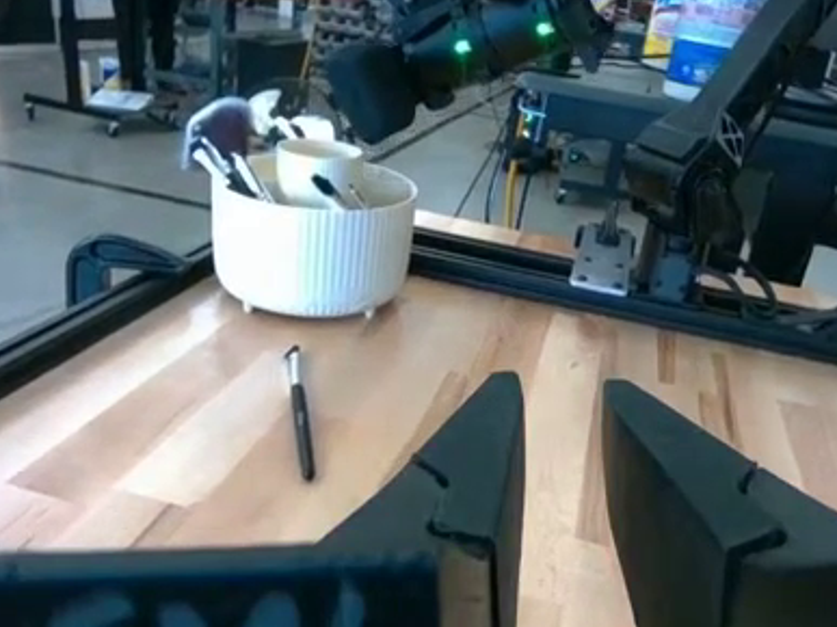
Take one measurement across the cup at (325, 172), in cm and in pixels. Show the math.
Physical span ≈ 5.9 cm
Opposite edges: (277, 172), (362, 172)
Span in the image = 362 - 277 = 85 px
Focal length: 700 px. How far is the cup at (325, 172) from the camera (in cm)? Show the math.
Distance = focal length · physical span / span in the image = 700 · 5.9 / 85 = 48.6 cm
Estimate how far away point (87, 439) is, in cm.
35.9
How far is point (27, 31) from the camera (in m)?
4.792
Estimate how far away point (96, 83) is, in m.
4.020
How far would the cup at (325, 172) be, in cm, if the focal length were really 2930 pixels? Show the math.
Distance = focal length · physical span / span in the image = 2930 · 5.9 / 85 = 203.4 cm
